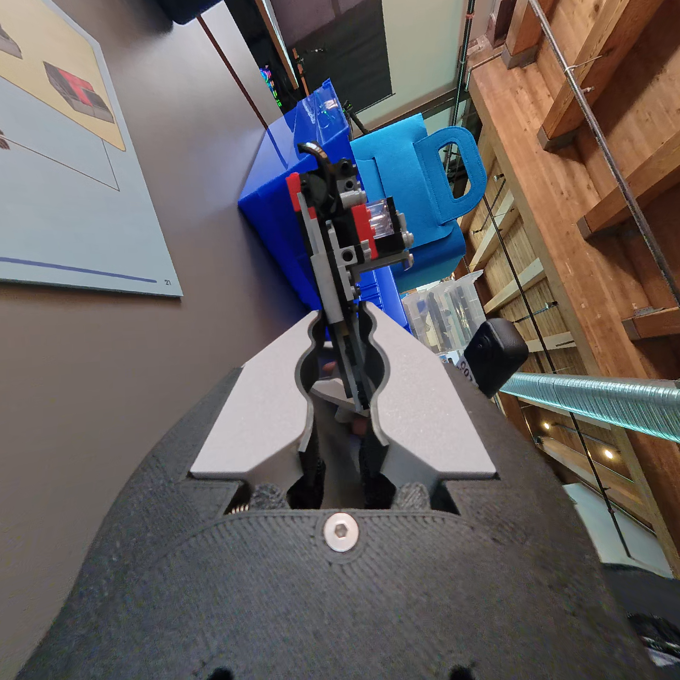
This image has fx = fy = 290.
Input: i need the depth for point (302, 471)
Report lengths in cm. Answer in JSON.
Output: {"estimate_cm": 8}
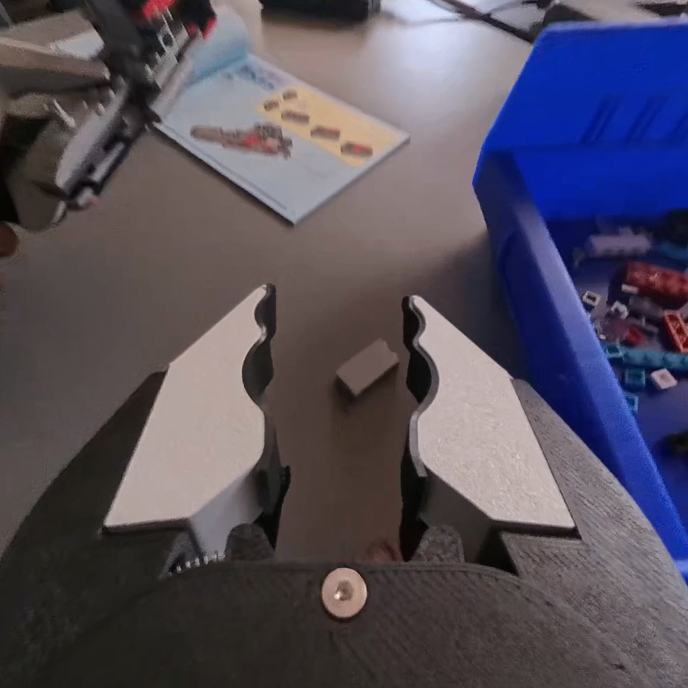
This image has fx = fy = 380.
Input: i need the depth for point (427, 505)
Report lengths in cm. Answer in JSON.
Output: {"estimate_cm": 7}
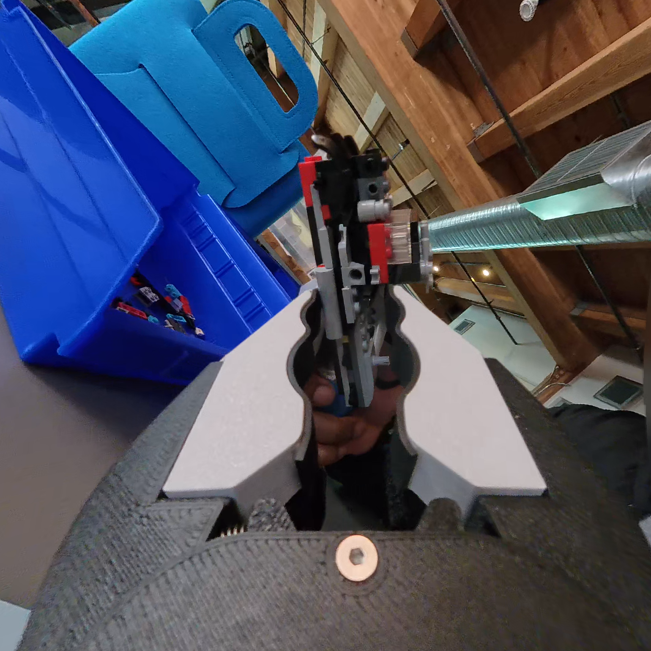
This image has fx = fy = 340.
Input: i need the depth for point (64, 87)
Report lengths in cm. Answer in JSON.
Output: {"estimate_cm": 22}
